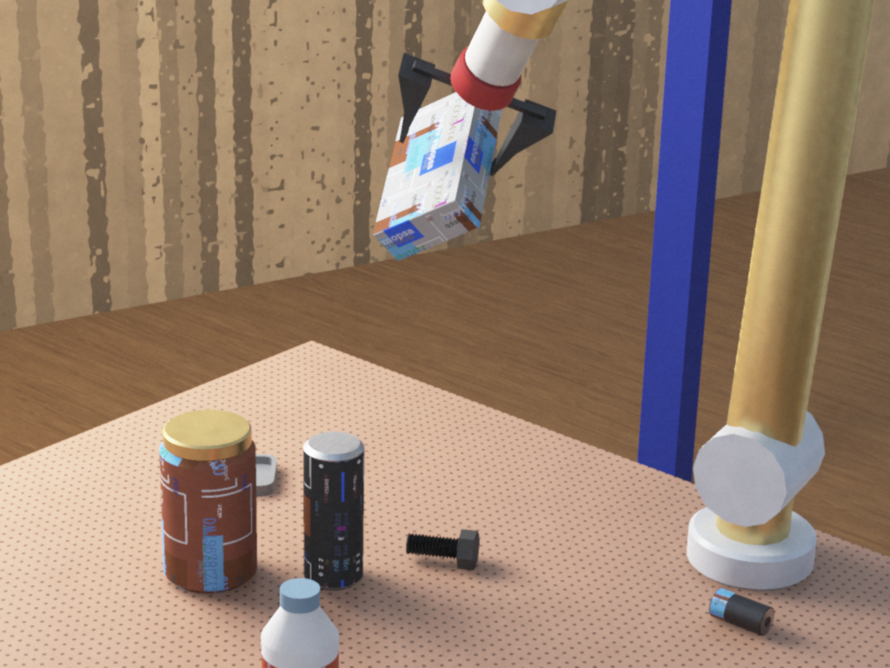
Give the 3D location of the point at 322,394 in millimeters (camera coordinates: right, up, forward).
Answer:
(-132, -65, 2080)

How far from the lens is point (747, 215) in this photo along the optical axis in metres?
5.150

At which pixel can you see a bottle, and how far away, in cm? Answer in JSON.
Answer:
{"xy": [300, 631], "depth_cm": 142.8}

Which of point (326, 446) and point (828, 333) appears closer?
point (326, 446)

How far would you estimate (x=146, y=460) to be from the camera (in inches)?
75.69

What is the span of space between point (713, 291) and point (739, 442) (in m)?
2.976

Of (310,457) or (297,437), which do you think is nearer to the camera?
(310,457)

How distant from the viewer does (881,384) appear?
413.7cm

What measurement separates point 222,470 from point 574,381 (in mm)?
2514

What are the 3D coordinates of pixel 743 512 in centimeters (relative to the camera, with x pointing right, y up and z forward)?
(26.4, -15.8, 169.5)

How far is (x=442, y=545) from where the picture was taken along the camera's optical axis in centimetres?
173.4

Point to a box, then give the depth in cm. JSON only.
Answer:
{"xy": [437, 177], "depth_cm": 176.2}

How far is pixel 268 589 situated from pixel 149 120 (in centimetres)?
273.7

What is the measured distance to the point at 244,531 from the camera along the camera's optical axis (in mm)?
1674

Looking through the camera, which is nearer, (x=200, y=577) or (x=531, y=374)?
(x=200, y=577)

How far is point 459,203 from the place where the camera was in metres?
1.723

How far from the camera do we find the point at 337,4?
444.2 cm

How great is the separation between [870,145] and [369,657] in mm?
4199

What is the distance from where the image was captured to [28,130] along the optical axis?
4150mm
